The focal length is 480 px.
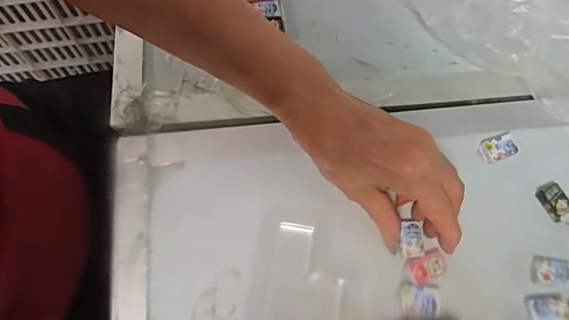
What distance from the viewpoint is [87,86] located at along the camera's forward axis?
0.54m

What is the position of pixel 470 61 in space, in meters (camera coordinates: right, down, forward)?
(0.154, -0.082, 0.395)

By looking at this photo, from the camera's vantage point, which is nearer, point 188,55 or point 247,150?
point 188,55

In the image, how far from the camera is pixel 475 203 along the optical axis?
355 mm

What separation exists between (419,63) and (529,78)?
0.09 meters

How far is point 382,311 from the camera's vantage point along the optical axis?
1.074ft

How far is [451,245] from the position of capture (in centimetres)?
31.8

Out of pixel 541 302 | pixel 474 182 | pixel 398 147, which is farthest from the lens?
pixel 474 182

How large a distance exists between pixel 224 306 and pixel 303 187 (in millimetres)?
103

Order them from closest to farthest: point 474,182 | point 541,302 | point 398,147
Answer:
1. point 398,147
2. point 541,302
3. point 474,182

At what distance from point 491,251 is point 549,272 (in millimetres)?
40

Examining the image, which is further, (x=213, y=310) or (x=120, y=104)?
(x=120, y=104)

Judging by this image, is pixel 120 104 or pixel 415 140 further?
pixel 120 104

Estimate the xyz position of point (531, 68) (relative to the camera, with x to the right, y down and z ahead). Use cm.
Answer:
(19.4, -7.2, 37.4)

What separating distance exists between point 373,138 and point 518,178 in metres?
0.15

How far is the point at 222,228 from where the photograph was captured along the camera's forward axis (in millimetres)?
353

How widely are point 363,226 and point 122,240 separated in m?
0.18

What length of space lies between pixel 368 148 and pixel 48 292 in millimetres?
254

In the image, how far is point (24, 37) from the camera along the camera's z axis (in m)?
0.91

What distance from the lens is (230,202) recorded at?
35.9 cm

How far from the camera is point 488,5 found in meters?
0.38

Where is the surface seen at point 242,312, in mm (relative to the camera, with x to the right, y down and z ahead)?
(-30, 106, 331)

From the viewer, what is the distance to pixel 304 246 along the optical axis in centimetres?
34.8
